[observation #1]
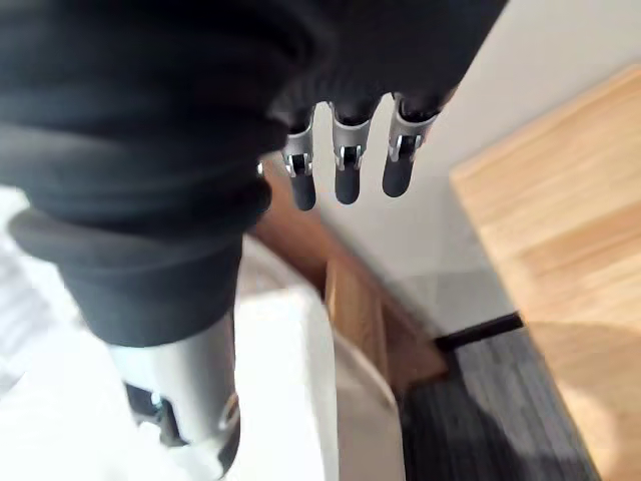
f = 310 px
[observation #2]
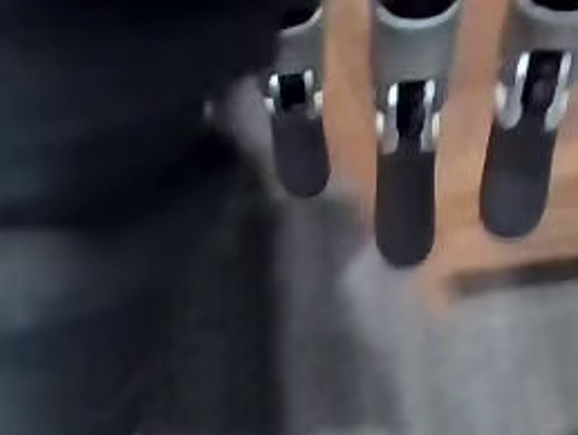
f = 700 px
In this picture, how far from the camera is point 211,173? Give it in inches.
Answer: 3.7 in
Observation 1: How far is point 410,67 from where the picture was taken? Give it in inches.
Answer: 3.1 in
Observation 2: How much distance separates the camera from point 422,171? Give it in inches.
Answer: 6.8 in
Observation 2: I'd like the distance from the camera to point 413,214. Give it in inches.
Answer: 7.2 in
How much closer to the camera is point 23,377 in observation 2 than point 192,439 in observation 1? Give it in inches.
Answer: 1.4 in
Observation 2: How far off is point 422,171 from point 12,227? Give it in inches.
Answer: 4.7 in
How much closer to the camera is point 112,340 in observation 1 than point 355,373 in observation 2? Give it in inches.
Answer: 33.7 in
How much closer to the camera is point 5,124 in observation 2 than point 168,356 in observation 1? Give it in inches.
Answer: 0.9 in
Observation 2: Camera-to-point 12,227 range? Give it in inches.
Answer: 2.8 in
